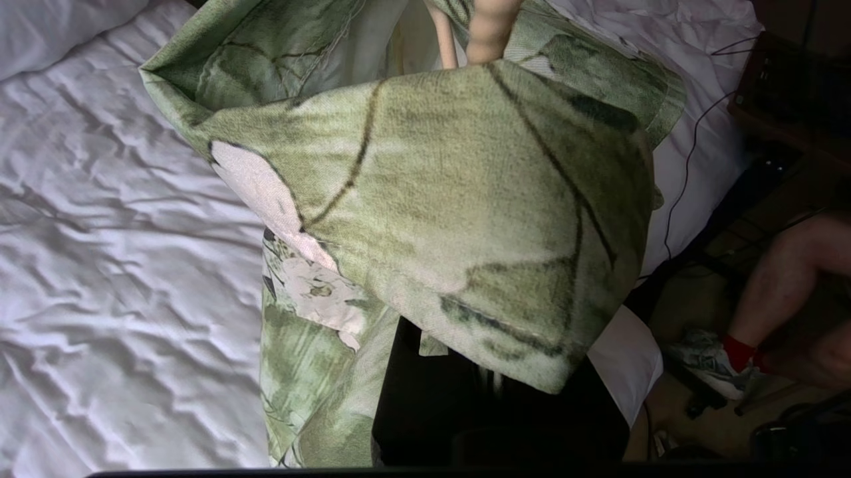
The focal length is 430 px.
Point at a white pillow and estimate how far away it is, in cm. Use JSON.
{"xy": [45, 25], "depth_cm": 67.6}
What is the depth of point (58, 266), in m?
0.495
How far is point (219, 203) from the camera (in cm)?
60.2
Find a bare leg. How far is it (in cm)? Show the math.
Location: (811, 249)
Opposite edges: (769, 250), (806, 299)
Apparent span = √((806 − 769)² + (299 − 250)²) = 61 px
Actual span ≈ 15.0 cm
Depth = focal length × actual span / apparent span = 430 × 15.0 / 61 = 105.7 cm
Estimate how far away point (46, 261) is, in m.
0.495
